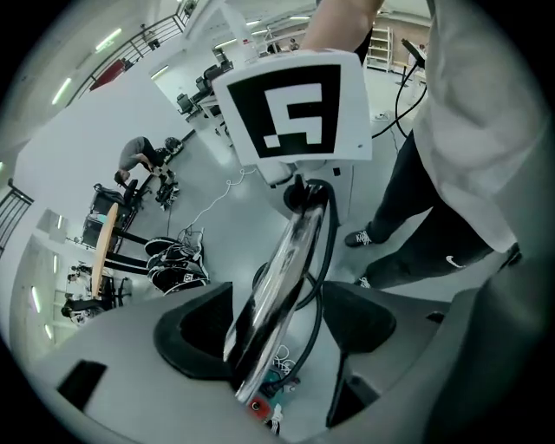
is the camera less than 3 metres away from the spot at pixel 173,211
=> yes
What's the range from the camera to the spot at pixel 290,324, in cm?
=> Looks like 74.6 centimetres.
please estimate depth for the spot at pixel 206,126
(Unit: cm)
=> It's 256.7 centimetres away.
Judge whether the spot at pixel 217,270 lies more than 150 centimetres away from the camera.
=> no
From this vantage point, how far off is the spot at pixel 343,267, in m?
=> I'd say 0.802 metres.
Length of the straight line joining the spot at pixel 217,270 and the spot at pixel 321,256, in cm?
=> Best guess: 87.6 centimetres.
